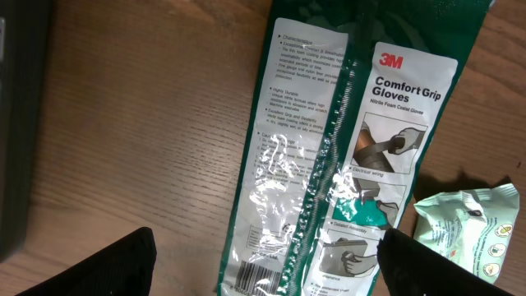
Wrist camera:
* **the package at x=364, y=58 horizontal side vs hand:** Right
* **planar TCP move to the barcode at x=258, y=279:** Left: 5mm; down: 130mm
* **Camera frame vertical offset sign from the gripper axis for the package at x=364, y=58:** Up
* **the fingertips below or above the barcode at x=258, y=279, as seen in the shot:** Above
